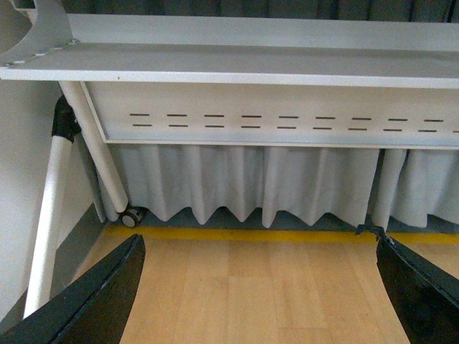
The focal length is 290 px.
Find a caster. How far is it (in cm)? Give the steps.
Pixel: (133, 215)
Edge pixels: (124, 224), (141, 207)
Size in pixels = sqrt((141 - 124)^2 + (224 - 207)^2) = 24 px
Actual size ≈ 7.2 cm
Depth = focal length * actual size / size in pixels = 290 * 7.2 / 24 = 87.0 cm
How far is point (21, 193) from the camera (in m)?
0.640
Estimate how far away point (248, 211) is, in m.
0.914
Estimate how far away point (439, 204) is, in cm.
84.2
